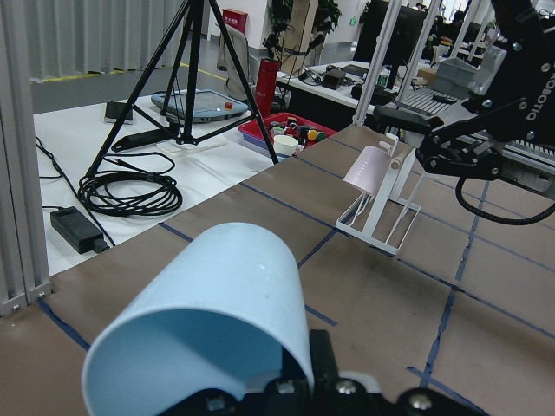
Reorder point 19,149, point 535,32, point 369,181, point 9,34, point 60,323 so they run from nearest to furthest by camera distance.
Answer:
point 535,32, point 9,34, point 19,149, point 60,323, point 369,181

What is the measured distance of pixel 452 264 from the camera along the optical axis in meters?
0.79

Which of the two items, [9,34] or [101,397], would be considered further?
[9,34]

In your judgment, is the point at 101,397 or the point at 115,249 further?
the point at 115,249

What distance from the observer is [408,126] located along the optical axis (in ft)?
0.96

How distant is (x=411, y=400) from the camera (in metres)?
0.11

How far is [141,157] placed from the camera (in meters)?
1.05

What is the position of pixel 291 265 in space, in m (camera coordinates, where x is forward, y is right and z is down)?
(0.179, 0.005, 0.025)

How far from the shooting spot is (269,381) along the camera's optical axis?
0.13 meters

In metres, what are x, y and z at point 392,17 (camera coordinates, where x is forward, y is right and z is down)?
(1.228, 0.345, -0.587)

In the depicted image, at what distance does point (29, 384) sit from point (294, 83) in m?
1.94

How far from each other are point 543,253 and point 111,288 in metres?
0.91

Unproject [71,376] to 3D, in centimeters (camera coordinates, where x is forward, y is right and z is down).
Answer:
(42.9, -22.2, 17.8)

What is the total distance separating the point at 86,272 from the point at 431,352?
50.1 centimetres

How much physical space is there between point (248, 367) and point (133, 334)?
49mm

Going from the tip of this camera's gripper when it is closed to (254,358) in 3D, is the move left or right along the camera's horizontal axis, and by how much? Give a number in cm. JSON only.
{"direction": "left", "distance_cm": 2.3}

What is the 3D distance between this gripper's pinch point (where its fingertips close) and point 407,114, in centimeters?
21.4

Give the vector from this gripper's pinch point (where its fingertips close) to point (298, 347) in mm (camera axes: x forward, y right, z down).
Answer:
(-36, -7, -15)

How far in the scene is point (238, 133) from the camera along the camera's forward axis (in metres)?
1.34

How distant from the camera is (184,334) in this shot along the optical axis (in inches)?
6.38

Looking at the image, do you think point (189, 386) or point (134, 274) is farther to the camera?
point (134, 274)

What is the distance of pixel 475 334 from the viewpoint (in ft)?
2.07

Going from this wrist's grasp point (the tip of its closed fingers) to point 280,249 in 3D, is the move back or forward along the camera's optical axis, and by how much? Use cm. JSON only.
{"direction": "forward", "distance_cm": 2.2}

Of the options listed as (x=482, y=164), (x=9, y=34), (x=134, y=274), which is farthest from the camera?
(x=134, y=274)

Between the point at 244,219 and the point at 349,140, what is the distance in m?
0.63

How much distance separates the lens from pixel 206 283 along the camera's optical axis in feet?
0.41

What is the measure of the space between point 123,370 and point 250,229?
0.08 meters
